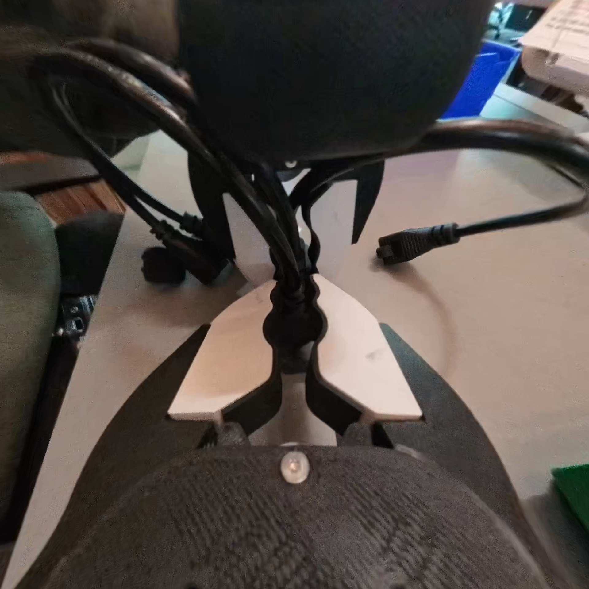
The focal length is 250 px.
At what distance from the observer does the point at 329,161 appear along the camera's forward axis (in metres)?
0.110

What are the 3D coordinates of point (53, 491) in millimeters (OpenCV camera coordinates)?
(-145, 118, 148)

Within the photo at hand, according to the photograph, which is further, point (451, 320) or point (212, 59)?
point (451, 320)

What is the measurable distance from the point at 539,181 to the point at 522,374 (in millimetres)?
296

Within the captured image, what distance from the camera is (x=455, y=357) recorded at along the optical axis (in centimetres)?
19.0

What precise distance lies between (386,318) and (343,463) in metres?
0.176

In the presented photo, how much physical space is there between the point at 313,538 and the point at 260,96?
7.0 centimetres

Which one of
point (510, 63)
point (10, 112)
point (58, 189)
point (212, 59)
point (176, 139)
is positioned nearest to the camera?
point (212, 59)

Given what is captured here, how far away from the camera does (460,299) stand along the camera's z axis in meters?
0.221

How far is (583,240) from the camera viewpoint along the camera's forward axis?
0.258 meters

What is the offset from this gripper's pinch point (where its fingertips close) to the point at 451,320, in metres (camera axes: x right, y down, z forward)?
(0.132, 0.030, 0.064)

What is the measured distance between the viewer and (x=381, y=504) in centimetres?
4.5

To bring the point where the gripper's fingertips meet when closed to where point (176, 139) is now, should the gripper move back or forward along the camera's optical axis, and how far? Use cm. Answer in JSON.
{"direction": "back", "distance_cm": 7.1}

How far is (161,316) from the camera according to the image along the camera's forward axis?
8.68 inches

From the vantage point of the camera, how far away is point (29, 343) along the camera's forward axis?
0.212 meters

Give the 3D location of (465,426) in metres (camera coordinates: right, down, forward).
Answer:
(0.042, 0.033, 0.061)

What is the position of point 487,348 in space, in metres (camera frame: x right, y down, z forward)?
(0.151, 0.042, 0.193)

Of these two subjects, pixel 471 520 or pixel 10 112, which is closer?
pixel 471 520

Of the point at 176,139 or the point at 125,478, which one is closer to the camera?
the point at 125,478

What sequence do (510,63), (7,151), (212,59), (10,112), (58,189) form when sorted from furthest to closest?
(58,189) → (510,63) → (7,151) → (10,112) → (212,59)

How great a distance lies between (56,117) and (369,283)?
238 mm

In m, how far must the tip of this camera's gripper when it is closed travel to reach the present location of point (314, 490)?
0.108

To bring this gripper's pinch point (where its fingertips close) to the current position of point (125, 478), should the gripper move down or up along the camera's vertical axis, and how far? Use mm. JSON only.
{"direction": "down", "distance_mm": 46}

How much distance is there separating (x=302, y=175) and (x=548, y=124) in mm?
455

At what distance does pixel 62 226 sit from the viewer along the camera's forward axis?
0.332m

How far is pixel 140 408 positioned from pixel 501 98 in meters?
0.766

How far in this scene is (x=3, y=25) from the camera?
0.112 metres
